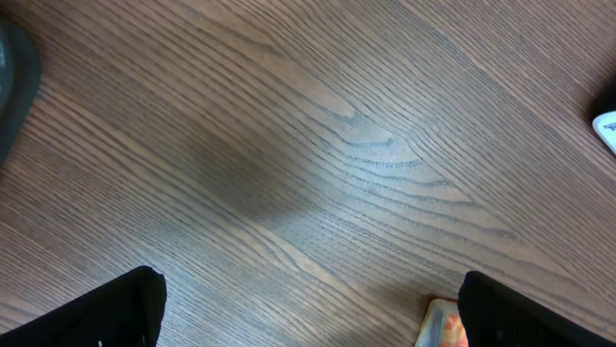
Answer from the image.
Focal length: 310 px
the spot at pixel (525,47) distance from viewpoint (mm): 261
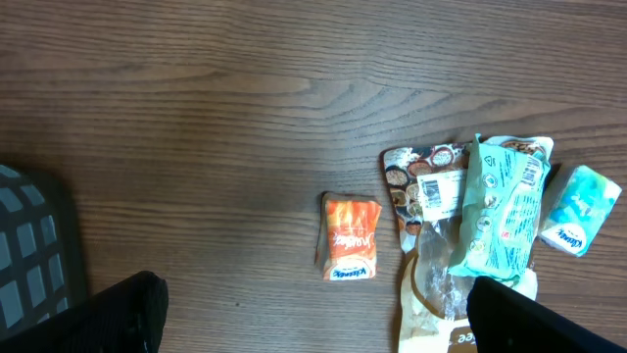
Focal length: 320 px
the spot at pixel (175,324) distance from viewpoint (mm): 309
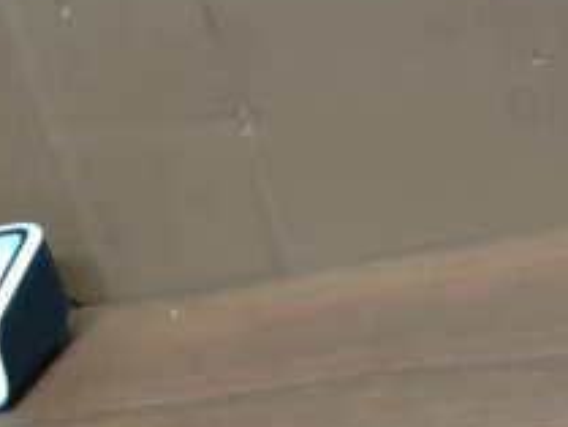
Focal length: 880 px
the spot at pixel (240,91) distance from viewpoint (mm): 613
